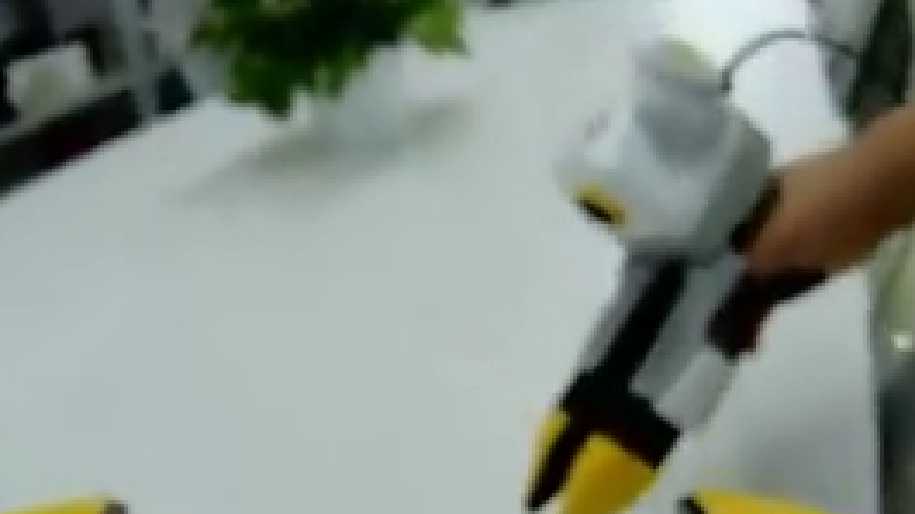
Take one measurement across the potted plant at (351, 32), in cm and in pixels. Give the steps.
Physical span ≈ 34.1 cm
Edges: (195, 37), (460, 29)
Span in the image = sqrt((460 - 195)^2 + (37 - 29)^2) = 265 px
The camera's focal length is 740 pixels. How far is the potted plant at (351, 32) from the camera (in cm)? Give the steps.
Distance = focal length * physical span / span in the image = 740 * 34.1 / 265 = 95.2 cm
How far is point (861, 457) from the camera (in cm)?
30.0
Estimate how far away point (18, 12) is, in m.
2.67
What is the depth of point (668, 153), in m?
0.27
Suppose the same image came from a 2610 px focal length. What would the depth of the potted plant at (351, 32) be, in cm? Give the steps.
Distance = focal length * physical span / span in the image = 2610 * 34.1 / 265 = 335.9 cm
